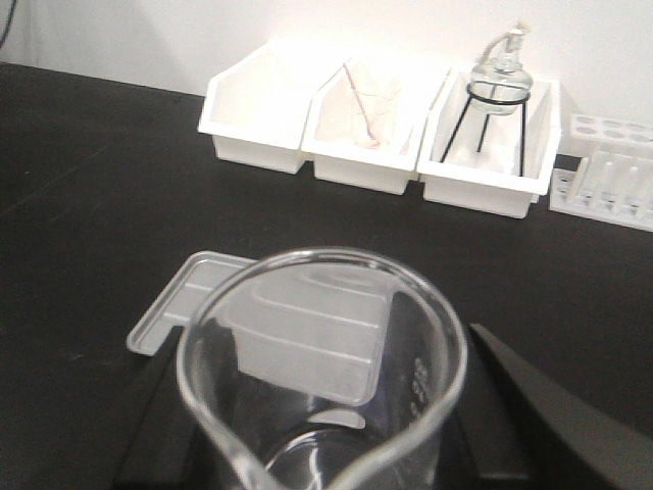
how about the spot at pixel x=197, y=40, is it farther than 60cm from the camera -> Yes.
how about the spot at pixel x=616, y=348, is it farther than 30cm from the camera -> Yes.
how about the spot at pixel x=542, y=270, is it farther than 30cm from the camera -> Yes.
how about the spot at pixel x=521, y=352, is it farther than 23cm from the camera -> Yes.
how about the spot at pixel x=532, y=47, is it farther than 42cm from the camera -> Yes.
how about the spot at pixel x=332, y=407, is it farther than 20cm from the camera -> No.
